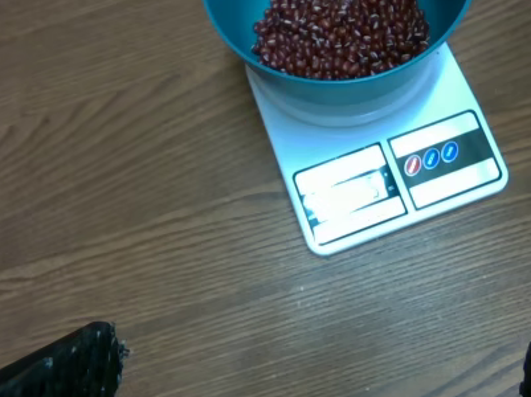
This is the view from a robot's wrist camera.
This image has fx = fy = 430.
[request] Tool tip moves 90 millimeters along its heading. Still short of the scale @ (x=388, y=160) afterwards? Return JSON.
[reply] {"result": true}
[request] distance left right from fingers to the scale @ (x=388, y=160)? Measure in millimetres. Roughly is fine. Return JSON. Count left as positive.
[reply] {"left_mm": -42}
